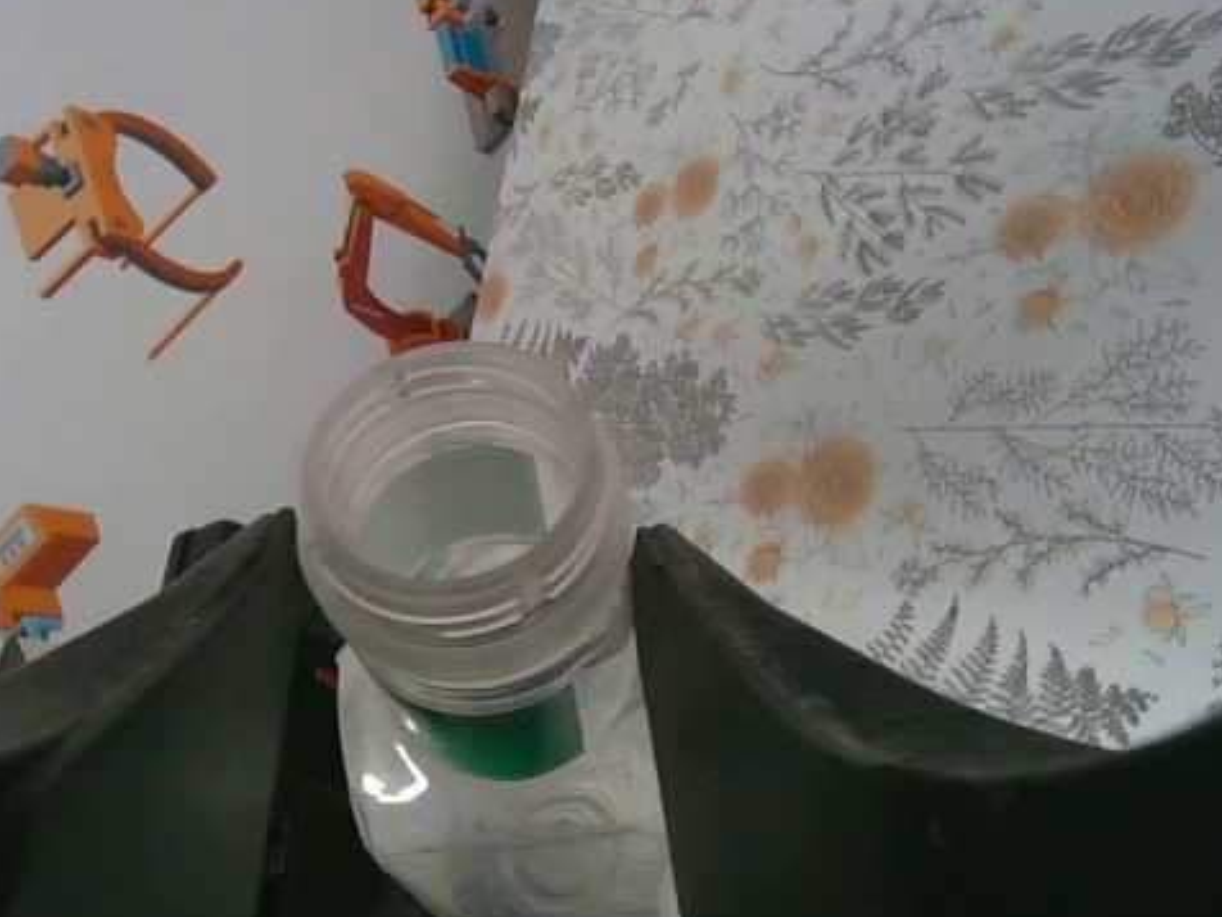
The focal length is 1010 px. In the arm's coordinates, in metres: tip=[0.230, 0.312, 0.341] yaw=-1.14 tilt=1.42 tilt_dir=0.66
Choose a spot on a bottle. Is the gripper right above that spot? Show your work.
Bottle: pixel (460, 504)
Going straight down, the gripper lands: right of the picture
Error right in the picture ≈ -0.013 m
Error up in the picture ≈ 0.013 m
Picture right, in the arm's axes = (cos(yaw), sin(yaw)) = (cos(-1.14), sin(-1.14)) = (0.418, -0.909)
Picture up, in the arm's axes = (-sin(yaw), cos(yaw)) = (0.909, 0.418)
Move = error right · picture right + error up · picture up = -0.013 · (0.418, -0.909) + 0.013 · (0.909, 0.418) = (0.006, 0.017) m
Target = tip + move = (0.230, 0.312) + (0.006, 0.017) = (0.236, 0.329) m
Length of the move = √(0.006² + 0.017²) = 0.018 m
Lined up (within 0.02 m)? 0.018 < 0.02, so yes
